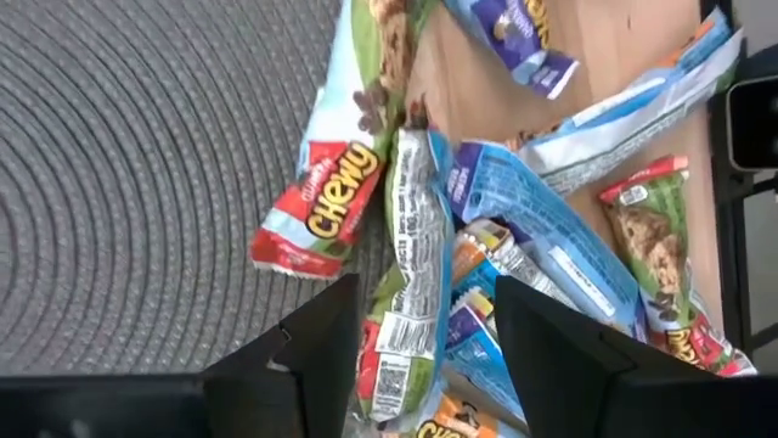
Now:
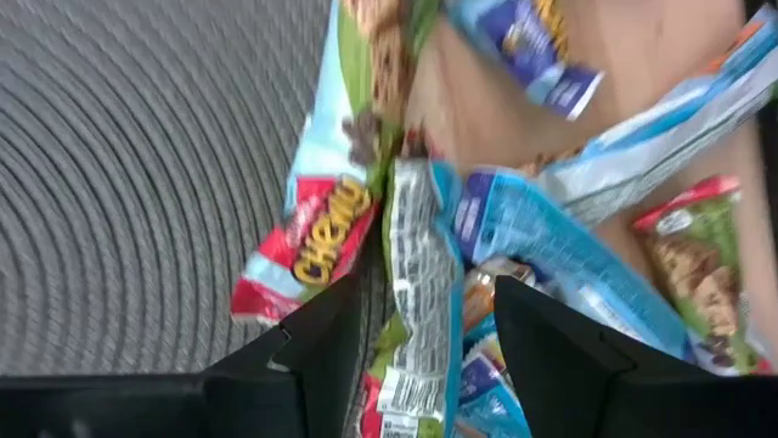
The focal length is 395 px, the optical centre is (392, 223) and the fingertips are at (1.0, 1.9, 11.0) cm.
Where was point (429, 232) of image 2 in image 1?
[426, 194]
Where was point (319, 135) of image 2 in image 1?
[331, 105]
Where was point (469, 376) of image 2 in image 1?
[455, 324]
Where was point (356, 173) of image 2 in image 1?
[364, 140]
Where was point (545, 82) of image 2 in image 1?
[528, 66]
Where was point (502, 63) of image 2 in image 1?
[492, 48]
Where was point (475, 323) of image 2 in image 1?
[461, 277]
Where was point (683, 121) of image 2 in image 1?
[644, 105]
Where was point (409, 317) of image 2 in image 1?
[407, 266]
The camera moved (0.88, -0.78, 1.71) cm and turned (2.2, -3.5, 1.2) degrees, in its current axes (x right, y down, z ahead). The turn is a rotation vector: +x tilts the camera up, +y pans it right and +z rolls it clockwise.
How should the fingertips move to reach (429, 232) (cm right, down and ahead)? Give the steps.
Same point in image 1: (426, 194)
Lens distortion: small
Corrected for the turn = (426, 194) rotated by (-2.2, 3.5, -1.2) degrees = (450, 208)
Shift in y = 208 − 232 = -24 px
Pixels from centre = 208 − 223 = -15 px
Depth = (focal length × move down − pixels from centre × move ahead) ÷ shift = (395 × (-0.78) − (-15) × 1.71) ÷ (-24) = (-308.1 − (-25.65)) ÷ (-24) = -282.45 ÷ (-24) = 11.8 cm
Right of the camera = (x − centre x) × depth ÷ focal length = (429 − 392) × 11.8 ÷ 395 = 1.1 cm
Down from the camera = (y − centre y) × depth ÷ focal length = (232 − 223) × 11.8 ÷ 395 = 0.3 cm
From the fingertips = (right, down, depth) − fingertips = (1.1, 0.3, 11.8) − (1.0, 1.9, 11.0) = (0.1, -1.6, 0.8) cm
Between the fingers? maybe
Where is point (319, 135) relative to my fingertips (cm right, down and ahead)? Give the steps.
Same point in image 1: (331, 105)
Lens distortion: small
Corrected for the turn = (331, 105) rotated by (-2.2, 3.5, -1.2) degrees = (354, 123)
Shift in x = 354 − 319 = 35 px
Pixels from centre = 354 − 392 = -38 px
Depth = (focal length × move right − pixels from centre × move ahead) ÷ shift = (395 × 0.88 − (-38) × 1.71) ÷ 35 = (347.6 − (-64.98)) ÷ 35 = 412.58 ÷ 35 = 11.8 cm
Right of the camera = (x − centre x) × depth ÷ focal length = (319 − 392) × 11.8 ÷ 395 = -2.2 cm
Down from the camera = (y − centre y) × depth ÷ focal length = (135 − 223) × 11.8 ÷ 395 = -2.6 cm
From the fingertips = (right, down, depth) − fingertips = (-2.2, -2.6, 11.8) − (1.0, 1.9, 11.0) = (-3.2, -4.5, 0.8) cm
Between the fingers? no
